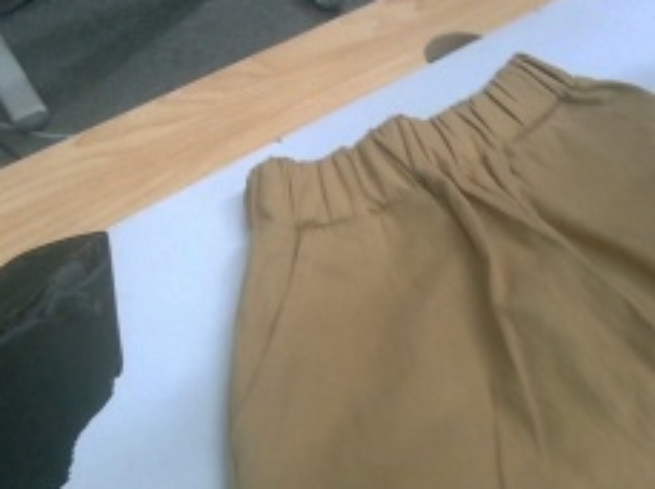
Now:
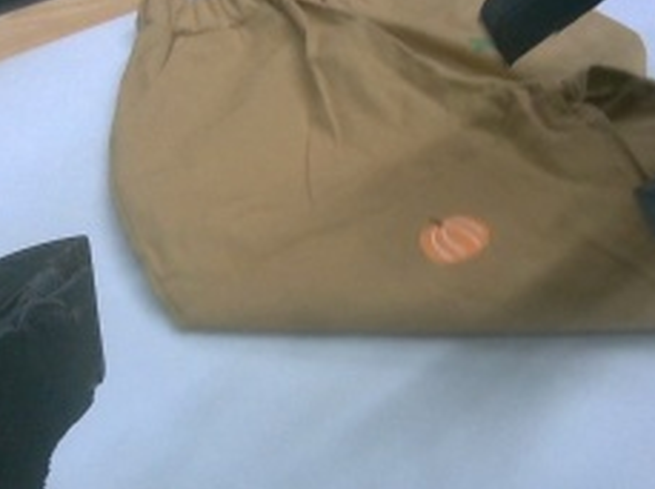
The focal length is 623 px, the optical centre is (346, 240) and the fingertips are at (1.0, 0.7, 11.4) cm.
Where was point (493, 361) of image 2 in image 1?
out of view
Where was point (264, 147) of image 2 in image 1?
[442, 455]
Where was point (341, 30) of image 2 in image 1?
[541, 262]
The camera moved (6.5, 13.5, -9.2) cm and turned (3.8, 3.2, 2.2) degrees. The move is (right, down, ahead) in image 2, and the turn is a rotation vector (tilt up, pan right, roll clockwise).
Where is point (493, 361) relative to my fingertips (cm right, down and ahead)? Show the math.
Match in image 1: out of view, so can't triangulate
Depth ≈ 23.0 cm
Right of the camera = (x - centre x) * depth / focal length = (493 - 346) * 23.0 / 623 = 5.4 cm
Down from the camera = (y - centre y) * depth / focal length = (361 - 240) * 23.0 / 623 = 4.5 cm
Offset = (right, down, depth) - fingertips = (5.4, 4.5, 23.0) - (1.0, 0.7, 11.4) = (4.4, 3.8, 11.6) cm
Is that point where the fingertips would close? no
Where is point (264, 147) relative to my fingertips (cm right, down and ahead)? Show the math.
Match in image 1: (442, 455)
Lens distortion: small
Corrected for the turn = (442, 455) rotated by (-3.8, -3.2, -2.2) degrees = (418, 497)
Shift in y = 497 - 147 = 350 px
Pixels from centre = 497 - 240 = 257 px
Depth = (focal length * move down - pixels from centre * move ahead) / shift = (623 * 13.5 - 257 * (-9.2)) / 350 = (8410.5 - (-2364.4)) / 350 = 10774.9 / 350 = 30.8 cm
Right of the camera = (x - centre x) * depth / focal length = (264 - 346) * 30.8 / 623 = -4.1 cm
Down from the camera = (y - centre y) * depth / focal length = (147 - 240) * 30.8 / 623 = -4.6 cm
Offset = (right, down, depth) - fingertips = (-4.1, -4.6, 30.8) - (1.0, 0.7, 11.4) = (-5.1, -5.3, 19.4) cm
Is that point where the fingertips would close? no
